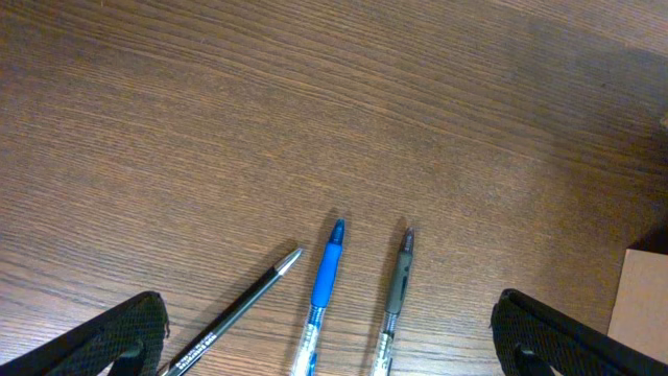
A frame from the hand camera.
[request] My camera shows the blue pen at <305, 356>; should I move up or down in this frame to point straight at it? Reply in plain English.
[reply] To point right at the blue pen at <305, 356>, the image-frame shift for the gripper is down.
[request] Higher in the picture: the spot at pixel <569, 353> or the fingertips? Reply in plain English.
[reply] The fingertips are higher in the picture.
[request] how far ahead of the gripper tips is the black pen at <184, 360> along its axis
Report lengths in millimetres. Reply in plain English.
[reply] The forward offset of the black pen at <184, 360> from the gripper's fingertips along the approach axis is 67mm.
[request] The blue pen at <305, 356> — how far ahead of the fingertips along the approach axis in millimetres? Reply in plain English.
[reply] The forward distance from the fingertips along the tool axis to the blue pen at <305, 356> is 77mm.
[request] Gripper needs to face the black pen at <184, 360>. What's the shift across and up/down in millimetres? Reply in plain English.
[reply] Relative to where the gripper currently aims, the black pen at <184, 360> lies 92mm to the left and 113mm down.
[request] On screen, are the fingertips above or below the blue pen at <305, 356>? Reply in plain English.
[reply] The fingertips appear above the blue pen at <305, 356> in the photo.
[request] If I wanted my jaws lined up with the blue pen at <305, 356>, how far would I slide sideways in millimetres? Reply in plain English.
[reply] Centering the tool tip on the blue pen at <305, 356> calls for a sideways translation of 18mm to the left.
